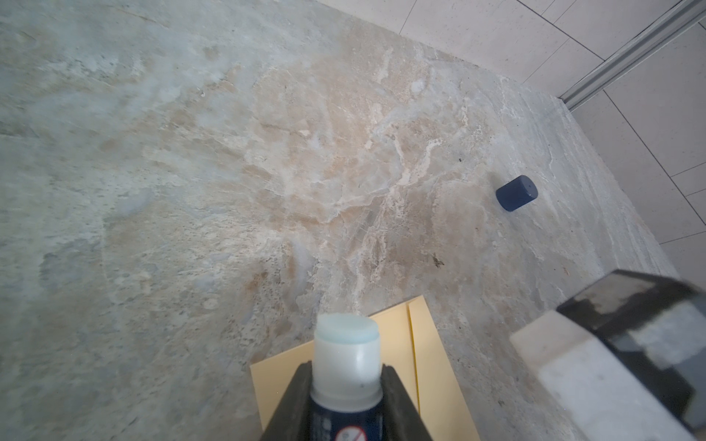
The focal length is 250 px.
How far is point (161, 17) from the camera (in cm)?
16.5
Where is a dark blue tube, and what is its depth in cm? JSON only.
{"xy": [516, 193], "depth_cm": 23.8}
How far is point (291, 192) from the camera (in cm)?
15.3
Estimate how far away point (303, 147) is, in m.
0.171
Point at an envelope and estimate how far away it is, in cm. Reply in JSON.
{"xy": [410, 340], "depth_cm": 14.7}
